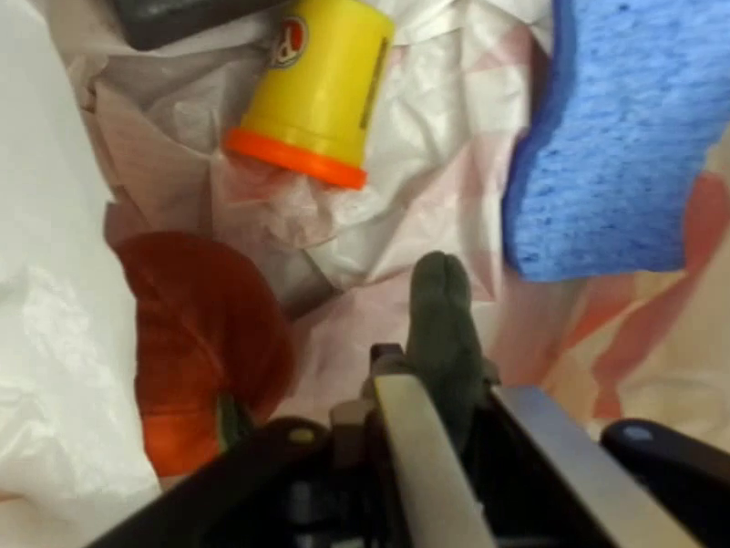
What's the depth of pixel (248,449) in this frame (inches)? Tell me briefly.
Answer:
Pixel (248,449) sits 4.4 inches from the camera.
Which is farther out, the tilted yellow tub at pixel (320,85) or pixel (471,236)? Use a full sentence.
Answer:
Given the tilted yellow tub at pixel (320,85) and pixel (471,236), the farther one from the lens is pixel (471,236).
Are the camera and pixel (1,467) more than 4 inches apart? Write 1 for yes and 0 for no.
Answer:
1
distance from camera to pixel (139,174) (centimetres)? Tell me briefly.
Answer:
Pixel (139,174) lies at roughly 24.7 centimetres from the camera.
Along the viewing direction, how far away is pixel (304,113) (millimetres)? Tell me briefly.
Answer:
Along the camera's viewing axis, pixel (304,113) is 219 millimetres out.
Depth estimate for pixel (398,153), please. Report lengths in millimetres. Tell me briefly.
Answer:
From the lens, pixel (398,153) is about 268 millimetres away.
